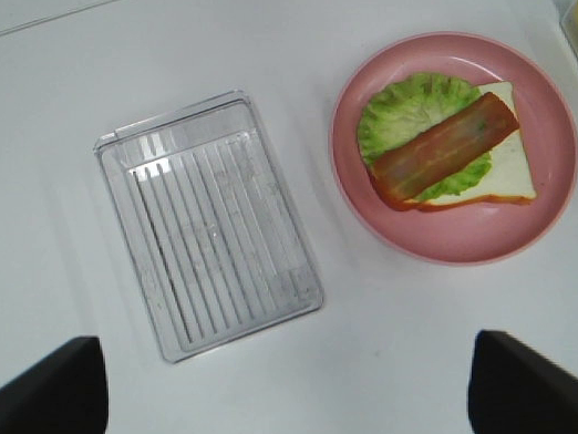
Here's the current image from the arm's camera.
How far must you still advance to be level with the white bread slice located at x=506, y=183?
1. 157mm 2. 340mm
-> 2
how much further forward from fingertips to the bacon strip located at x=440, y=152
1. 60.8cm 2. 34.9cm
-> 2
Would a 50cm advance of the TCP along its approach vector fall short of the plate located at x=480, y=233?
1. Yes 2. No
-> 2
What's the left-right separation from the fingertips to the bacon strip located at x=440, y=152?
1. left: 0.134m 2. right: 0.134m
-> 2
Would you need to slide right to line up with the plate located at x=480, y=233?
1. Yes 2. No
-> 1
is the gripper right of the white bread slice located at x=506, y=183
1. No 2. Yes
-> 1
